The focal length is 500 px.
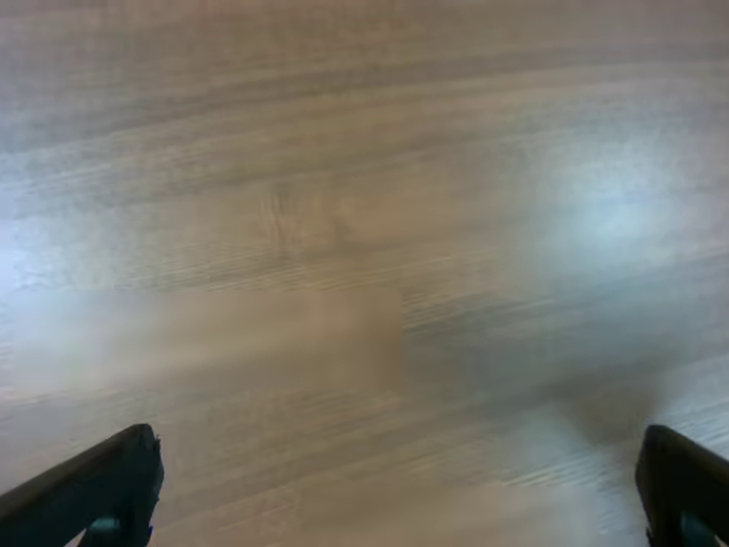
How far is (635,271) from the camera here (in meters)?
0.353

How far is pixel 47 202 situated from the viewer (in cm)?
27.9

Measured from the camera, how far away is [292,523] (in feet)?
1.031

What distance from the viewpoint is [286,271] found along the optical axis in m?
0.305

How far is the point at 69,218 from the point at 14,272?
0.131ft

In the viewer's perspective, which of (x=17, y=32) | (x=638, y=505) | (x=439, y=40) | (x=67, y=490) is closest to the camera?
(x=67, y=490)

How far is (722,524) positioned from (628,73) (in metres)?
0.359

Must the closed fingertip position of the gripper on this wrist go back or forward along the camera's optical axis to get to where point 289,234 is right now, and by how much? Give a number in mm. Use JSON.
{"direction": "forward", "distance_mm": 209}

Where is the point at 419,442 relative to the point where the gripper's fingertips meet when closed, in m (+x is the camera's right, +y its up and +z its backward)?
(0.031, -0.079, -0.233)

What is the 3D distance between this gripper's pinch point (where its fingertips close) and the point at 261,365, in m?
0.222

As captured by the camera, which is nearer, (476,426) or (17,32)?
(17,32)

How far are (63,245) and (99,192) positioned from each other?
3.5 cm

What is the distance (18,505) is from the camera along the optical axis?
0.220 ft

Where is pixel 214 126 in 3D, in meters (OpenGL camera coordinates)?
(-0.086, 0.085, -0.292)

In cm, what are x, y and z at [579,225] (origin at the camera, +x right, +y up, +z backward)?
(15.4, 3.4, -34.2)

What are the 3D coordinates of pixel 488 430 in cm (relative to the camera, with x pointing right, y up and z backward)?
(8.7, -11.0, -33.7)

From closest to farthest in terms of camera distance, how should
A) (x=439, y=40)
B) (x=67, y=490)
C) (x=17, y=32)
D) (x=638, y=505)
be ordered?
(x=67, y=490) < (x=17, y=32) < (x=439, y=40) < (x=638, y=505)

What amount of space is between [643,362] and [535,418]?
3.89 inches

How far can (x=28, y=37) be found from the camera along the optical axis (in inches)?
10.73

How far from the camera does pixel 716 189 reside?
36.4cm

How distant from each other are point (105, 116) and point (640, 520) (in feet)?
1.520

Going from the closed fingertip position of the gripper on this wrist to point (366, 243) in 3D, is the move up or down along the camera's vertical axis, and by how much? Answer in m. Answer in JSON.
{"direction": "up", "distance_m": 0.053}

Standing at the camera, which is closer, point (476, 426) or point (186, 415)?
point (186, 415)

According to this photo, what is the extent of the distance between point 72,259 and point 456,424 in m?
0.254

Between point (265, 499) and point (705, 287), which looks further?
point (705, 287)

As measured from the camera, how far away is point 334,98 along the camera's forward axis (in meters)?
0.304

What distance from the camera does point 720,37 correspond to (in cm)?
35.7
